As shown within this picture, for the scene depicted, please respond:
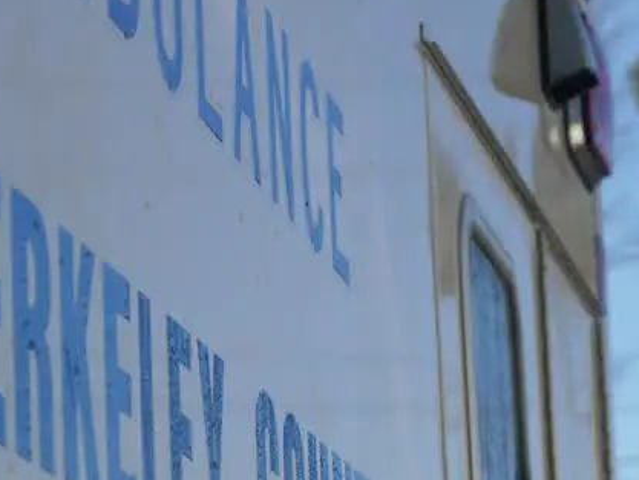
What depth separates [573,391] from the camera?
3.88m

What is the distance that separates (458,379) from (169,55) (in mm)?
1112

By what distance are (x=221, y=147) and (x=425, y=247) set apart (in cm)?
81

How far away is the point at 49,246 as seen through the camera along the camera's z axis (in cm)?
159

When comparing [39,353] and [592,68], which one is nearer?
[39,353]

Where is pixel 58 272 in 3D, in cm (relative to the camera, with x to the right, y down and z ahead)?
(-14, 2, 160)

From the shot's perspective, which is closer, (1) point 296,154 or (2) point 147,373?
(2) point 147,373

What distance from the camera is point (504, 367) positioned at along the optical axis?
3.35 metres

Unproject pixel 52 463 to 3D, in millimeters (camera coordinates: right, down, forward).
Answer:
(-142, 119, 1563)

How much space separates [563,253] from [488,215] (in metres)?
0.67

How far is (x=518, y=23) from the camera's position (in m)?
3.65

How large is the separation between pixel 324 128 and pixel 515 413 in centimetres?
104

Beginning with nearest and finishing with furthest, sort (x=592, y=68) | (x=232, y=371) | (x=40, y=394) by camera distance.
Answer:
(x=40, y=394), (x=232, y=371), (x=592, y=68)

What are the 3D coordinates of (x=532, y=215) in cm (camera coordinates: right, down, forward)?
(26, -3, 365)

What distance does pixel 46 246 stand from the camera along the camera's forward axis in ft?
5.19

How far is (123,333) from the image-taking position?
1.73 m

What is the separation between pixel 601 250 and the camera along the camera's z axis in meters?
4.35

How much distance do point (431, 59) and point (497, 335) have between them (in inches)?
18.0

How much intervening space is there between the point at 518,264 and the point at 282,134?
1.29m

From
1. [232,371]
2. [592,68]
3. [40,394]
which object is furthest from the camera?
[592,68]

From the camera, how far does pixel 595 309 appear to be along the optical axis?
4.20m

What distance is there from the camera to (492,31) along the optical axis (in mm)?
3472
